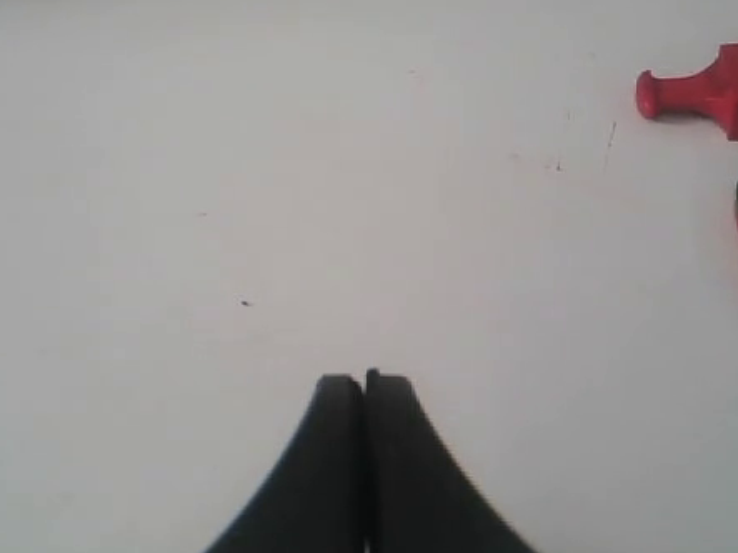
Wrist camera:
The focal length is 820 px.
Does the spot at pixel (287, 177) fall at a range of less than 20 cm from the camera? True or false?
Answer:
False.
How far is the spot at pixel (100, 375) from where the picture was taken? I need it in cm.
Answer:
Estimated at 26.8 cm.
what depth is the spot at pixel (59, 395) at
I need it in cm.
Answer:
Roughly 26.3 cm.
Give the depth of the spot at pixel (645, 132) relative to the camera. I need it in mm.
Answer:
It's roughly 352 mm from the lens.
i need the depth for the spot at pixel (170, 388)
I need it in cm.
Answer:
26.5 cm.
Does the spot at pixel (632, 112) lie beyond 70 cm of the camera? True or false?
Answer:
False.
